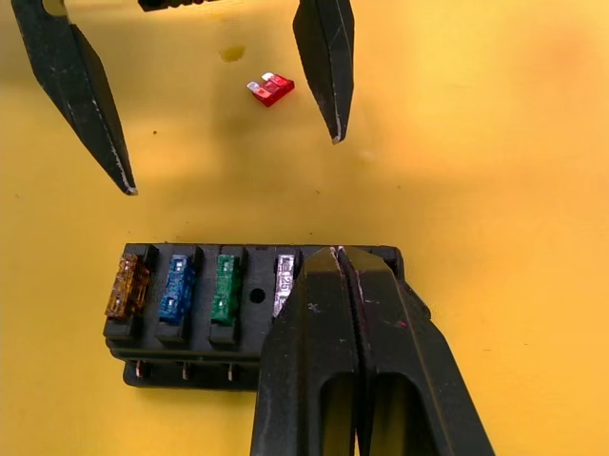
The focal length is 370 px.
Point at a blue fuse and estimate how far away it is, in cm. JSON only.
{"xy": [176, 299], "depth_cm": 10.8}
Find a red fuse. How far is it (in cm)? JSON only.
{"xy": [278, 85], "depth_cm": 18.1}
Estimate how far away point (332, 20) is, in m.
0.125
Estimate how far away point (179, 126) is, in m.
0.178
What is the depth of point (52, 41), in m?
0.107
